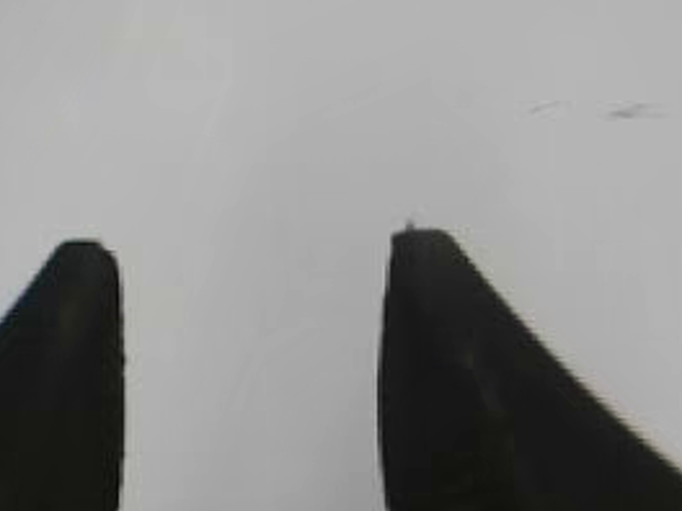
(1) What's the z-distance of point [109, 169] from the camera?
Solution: 37 centimetres
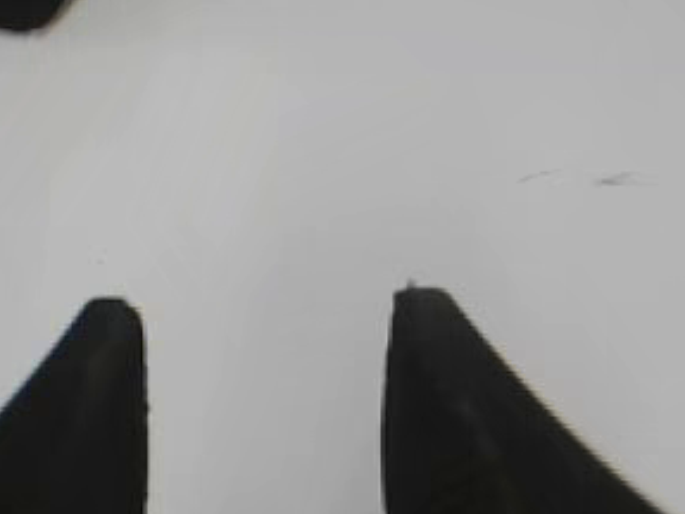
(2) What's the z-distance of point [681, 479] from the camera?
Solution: 36 centimetres
